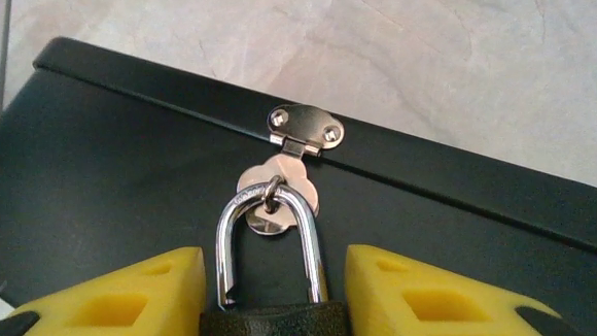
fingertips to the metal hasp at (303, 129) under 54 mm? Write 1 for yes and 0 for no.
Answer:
1
